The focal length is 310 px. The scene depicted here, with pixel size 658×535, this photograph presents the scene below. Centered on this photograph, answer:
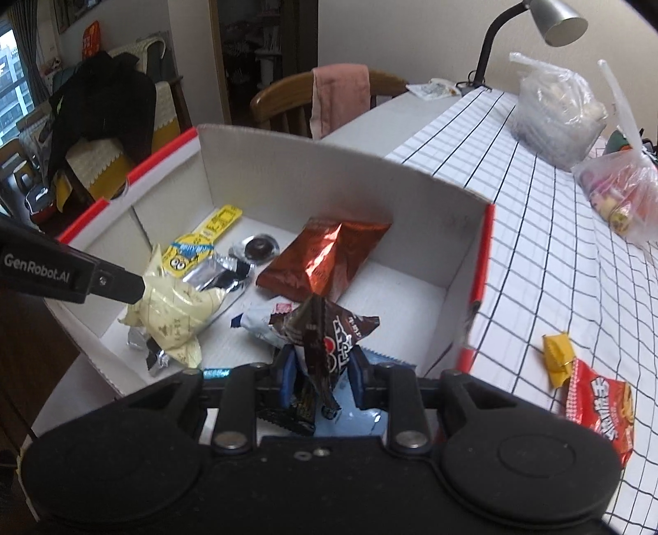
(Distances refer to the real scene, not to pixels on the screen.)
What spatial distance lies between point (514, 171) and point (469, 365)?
457 mm

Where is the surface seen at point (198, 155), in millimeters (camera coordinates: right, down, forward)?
(-129, -128, 278)

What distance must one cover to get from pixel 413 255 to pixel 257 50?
3339mm

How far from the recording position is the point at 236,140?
0.842 ft

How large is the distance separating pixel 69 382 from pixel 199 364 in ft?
0.497

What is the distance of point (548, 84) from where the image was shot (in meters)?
0.395

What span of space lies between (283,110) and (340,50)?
57.2cm

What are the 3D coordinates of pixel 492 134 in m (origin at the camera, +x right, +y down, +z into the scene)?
(0.350, -0.302, 0.512)

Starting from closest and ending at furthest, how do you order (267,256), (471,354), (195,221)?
(471,354)
(267,256)
(195,221)

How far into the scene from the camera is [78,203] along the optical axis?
47.76 inches

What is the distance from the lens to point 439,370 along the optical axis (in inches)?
6.44

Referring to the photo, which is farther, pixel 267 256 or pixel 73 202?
pixel 73 202

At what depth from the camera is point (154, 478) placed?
0.040 meters

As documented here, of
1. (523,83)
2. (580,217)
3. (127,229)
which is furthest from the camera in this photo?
(523,83)

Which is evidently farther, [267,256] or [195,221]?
[195,221]

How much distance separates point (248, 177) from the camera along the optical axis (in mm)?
285

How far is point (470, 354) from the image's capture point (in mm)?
126

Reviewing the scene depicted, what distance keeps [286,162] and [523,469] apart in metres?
0.265

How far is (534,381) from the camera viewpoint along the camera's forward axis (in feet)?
0.714

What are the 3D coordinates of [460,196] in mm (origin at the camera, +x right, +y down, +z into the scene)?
(99, -61, 200)

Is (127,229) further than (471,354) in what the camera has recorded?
Yes

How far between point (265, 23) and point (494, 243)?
10.902 feet

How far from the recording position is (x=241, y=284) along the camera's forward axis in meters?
0.263
